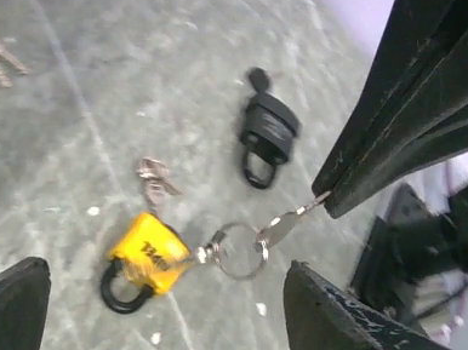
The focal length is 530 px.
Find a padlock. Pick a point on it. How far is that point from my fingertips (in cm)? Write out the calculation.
Where the fingertips would meet: at (165, 269), depth ≈ 14.9 cm
Padlock: at (150, 250), depth ≈ 33.9 cm
Ahead = object depth - fingertip depth = 33.9 - 14.9 = 19.0 cm
Right of the fingertips ≈ -1.7 cm
Down from the fingertips ≈ 1.0 cm
Straight-line distance = sqrt(ahead^2 + right^2 + down^2) = sqrt(19.0^2 + (-1.7)^2 + 1.0^2) = 19.1 cm
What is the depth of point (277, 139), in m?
0.467
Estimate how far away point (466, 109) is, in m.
0.157
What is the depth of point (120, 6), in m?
0.437
